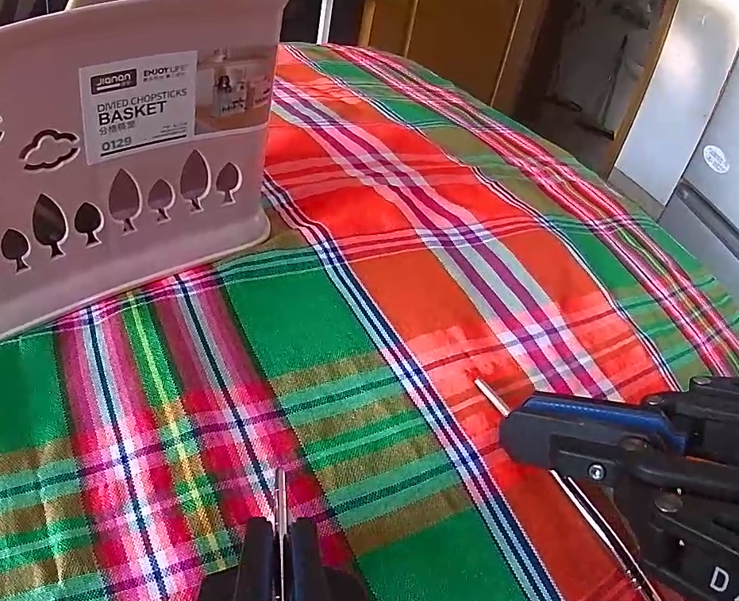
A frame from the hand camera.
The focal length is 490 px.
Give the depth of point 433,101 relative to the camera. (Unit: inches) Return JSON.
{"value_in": 16.4}
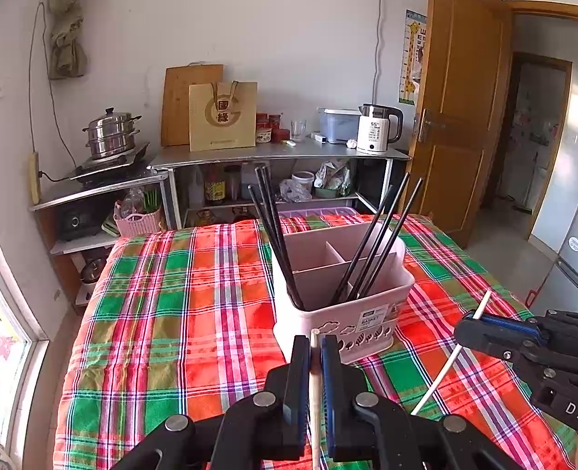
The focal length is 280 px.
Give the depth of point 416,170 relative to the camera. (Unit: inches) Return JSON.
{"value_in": 52.9}
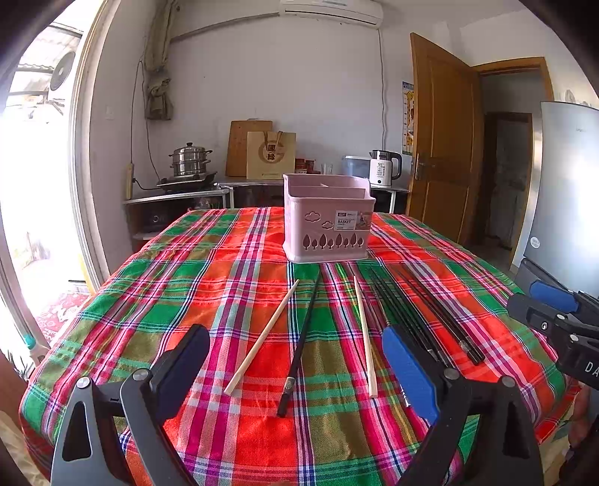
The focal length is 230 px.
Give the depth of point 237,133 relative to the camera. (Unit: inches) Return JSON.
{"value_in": 56.8}
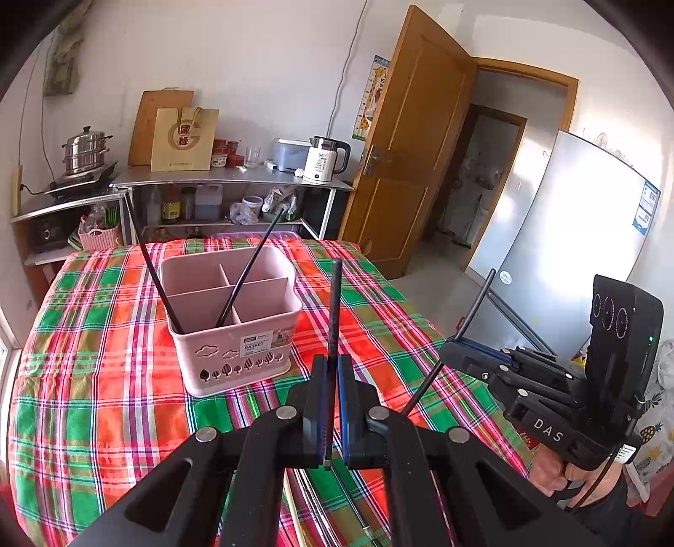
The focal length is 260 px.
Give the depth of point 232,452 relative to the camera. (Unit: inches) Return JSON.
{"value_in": 2.5}
